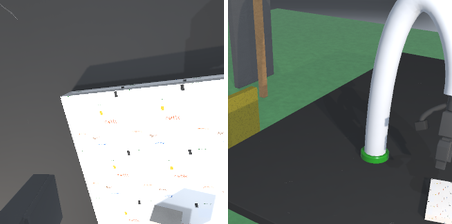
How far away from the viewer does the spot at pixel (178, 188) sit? I'd estimate 0.193 meters.
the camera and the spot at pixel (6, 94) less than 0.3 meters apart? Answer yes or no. Yes
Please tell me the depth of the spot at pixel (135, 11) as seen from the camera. Maybe 0.174 meters.
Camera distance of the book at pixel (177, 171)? 0.187 meters or so.
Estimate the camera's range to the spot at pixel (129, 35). It's 0.182 meters away.
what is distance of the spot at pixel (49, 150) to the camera 0.263 meters, roughly.
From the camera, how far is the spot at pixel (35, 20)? The depth is 0.212 meters.
